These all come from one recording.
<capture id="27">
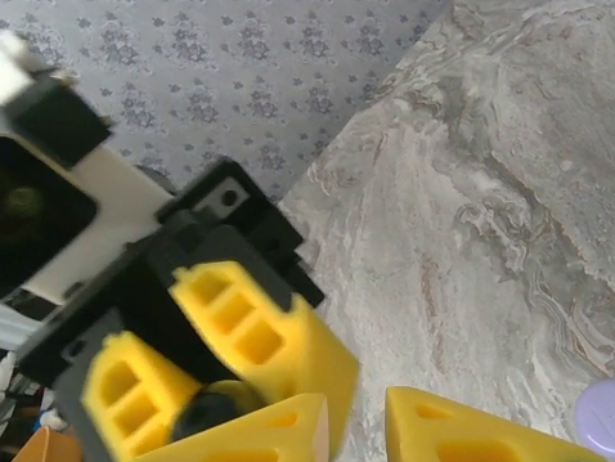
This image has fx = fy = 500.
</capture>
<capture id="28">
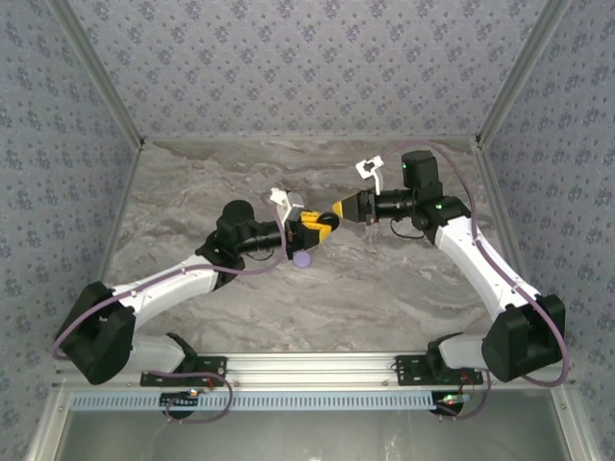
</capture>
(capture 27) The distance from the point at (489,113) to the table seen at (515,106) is 3cm.
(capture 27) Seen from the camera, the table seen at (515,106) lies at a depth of 49cm.
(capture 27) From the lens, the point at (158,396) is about 13cm away.
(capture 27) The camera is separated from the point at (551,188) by 41cm.
